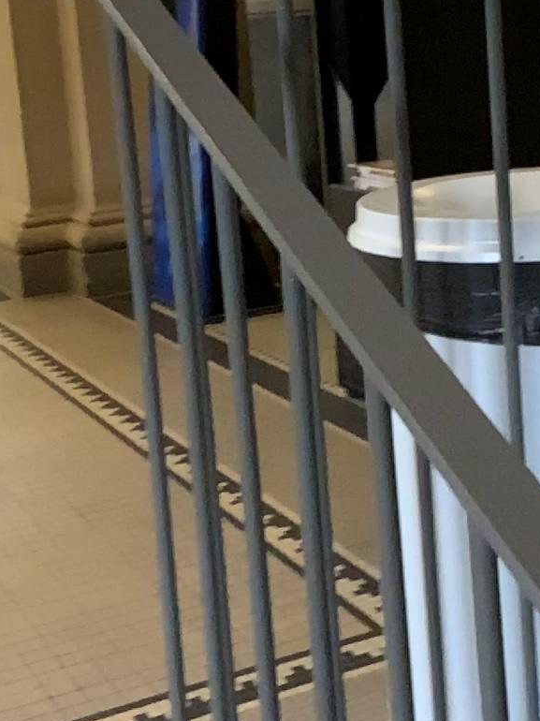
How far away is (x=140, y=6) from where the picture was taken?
3.85 feet

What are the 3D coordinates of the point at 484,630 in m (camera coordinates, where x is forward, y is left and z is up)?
(1.55, -0.22, -0.27)

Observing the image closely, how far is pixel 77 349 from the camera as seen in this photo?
15.0 ft

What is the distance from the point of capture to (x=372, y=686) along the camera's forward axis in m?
2.14

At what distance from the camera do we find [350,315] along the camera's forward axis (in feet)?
2.73

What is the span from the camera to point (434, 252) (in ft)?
5.37

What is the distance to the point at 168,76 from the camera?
1.07 m

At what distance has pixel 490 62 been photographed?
2.92 metres

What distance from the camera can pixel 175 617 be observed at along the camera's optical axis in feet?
4.22

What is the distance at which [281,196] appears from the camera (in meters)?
0.93

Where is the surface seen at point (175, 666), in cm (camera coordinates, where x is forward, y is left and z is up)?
(126, 8, -25)
